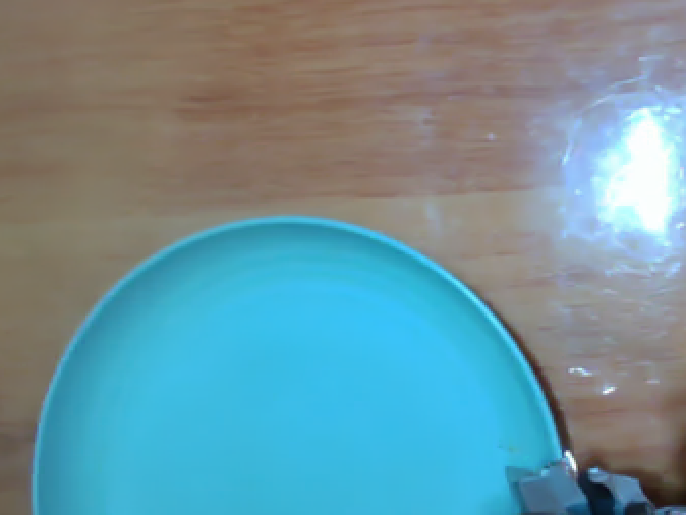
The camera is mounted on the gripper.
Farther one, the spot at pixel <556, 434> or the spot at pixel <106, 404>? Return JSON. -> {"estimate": "spot at pixel <106, 404>"}
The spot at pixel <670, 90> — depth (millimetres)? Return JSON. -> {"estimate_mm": 312}
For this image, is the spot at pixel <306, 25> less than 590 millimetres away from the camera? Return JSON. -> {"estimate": true}
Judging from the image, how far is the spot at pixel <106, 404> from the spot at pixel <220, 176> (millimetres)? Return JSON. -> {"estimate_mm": 98}
